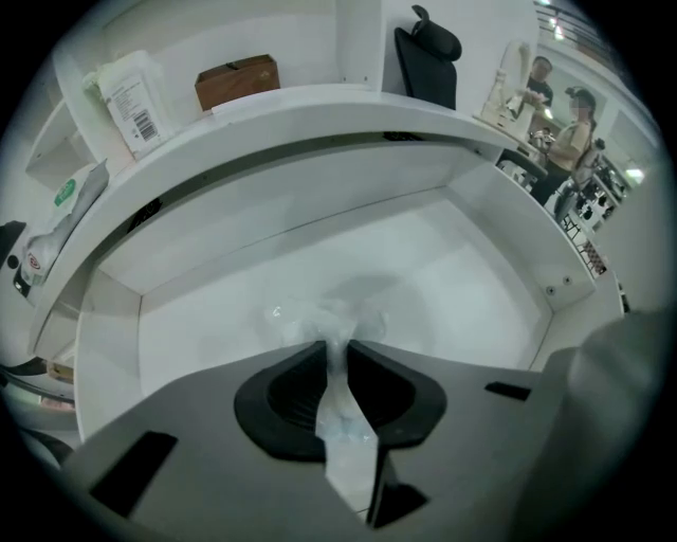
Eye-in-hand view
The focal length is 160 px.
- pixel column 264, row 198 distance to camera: 13.8 cm
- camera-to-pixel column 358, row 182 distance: 17.0 cm
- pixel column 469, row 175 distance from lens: 20.0 cm
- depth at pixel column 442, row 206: 21.6 cm
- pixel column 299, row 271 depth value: 15.9 cm
